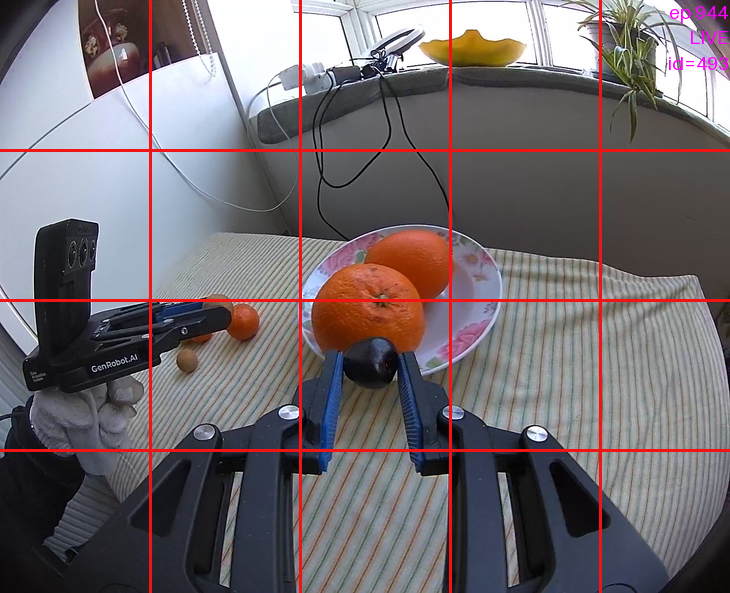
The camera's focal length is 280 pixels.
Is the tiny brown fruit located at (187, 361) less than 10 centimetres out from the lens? no
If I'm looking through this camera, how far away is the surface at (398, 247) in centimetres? 21.7
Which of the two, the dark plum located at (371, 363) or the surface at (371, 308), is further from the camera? surface at (371, 308)
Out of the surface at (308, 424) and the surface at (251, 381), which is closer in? surface at (308, 424)
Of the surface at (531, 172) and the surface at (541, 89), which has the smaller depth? surface at (541, 89)
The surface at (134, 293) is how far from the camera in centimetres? 38.9
